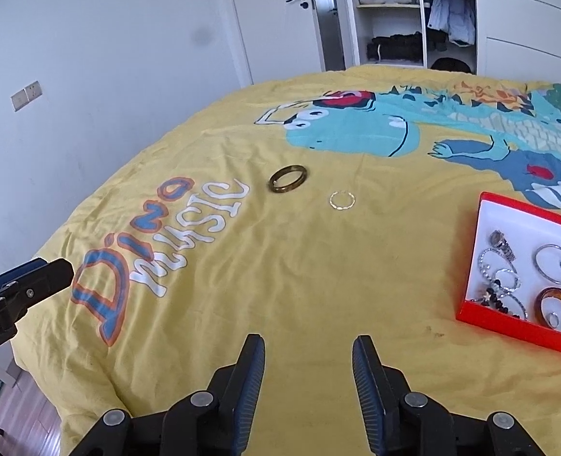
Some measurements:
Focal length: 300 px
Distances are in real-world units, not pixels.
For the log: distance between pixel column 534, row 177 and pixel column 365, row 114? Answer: I get 44.9 centimeters.
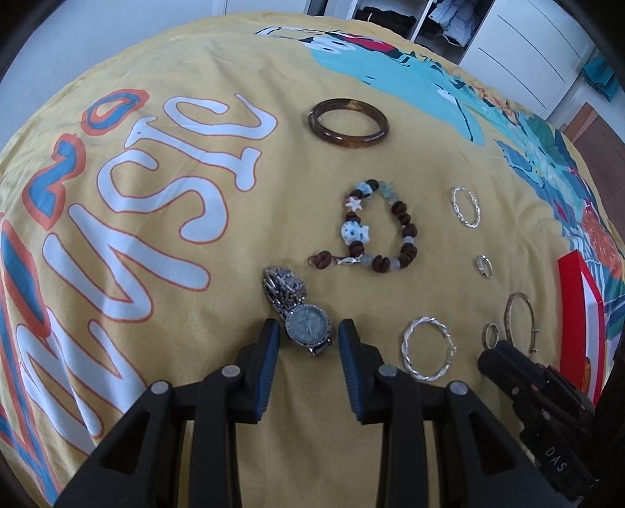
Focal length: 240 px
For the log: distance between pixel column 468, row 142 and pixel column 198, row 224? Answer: I get 33.7 centimeters.
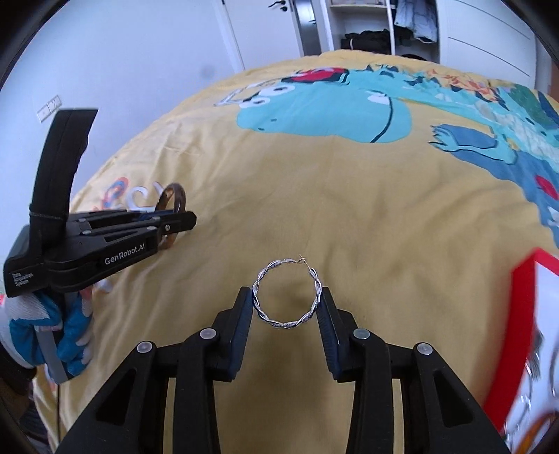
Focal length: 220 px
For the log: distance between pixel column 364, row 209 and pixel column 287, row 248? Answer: I get 7.5 centimeters.
